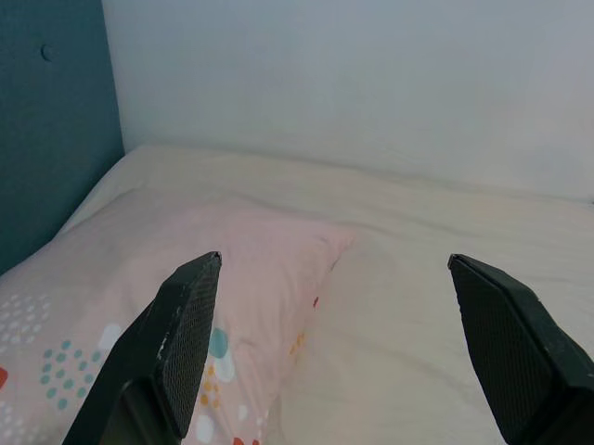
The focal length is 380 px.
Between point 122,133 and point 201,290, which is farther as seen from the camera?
point 122,133

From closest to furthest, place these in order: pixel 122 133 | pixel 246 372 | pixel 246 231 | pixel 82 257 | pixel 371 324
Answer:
pixel 246 372 → pixel 82 257 → pixel 246 231 → pixel 371 324 → pixel 122 133

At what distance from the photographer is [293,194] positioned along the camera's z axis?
84.6cm

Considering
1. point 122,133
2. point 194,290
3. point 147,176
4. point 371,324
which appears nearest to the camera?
point 194,290

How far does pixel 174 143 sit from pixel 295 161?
1.012ft

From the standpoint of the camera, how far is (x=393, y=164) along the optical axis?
0.982 meters

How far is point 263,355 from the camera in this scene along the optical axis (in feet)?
1.325

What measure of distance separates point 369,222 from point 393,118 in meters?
0.286

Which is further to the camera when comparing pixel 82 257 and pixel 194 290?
pixel 82 257

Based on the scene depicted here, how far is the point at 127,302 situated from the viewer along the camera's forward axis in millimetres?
371

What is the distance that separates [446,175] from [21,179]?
0.928m

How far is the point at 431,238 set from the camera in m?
0.799

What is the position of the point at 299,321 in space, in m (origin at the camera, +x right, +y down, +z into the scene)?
(0.003, 0.135, 0.492)

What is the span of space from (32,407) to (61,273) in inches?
5.65

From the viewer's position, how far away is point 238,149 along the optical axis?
96.0 centimetres

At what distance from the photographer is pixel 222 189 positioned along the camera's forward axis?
0.826 m

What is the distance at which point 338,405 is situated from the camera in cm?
48.7

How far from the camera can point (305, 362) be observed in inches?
20.66

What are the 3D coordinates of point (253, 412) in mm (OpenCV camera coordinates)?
(-42, 190, 368)

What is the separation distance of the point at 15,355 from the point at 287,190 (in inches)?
23.83

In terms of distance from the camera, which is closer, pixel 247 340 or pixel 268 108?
pixel 247 340

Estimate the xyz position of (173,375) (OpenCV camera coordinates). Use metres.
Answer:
(-0.024, 0.030, 0.072)

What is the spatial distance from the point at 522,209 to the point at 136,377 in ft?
3.499
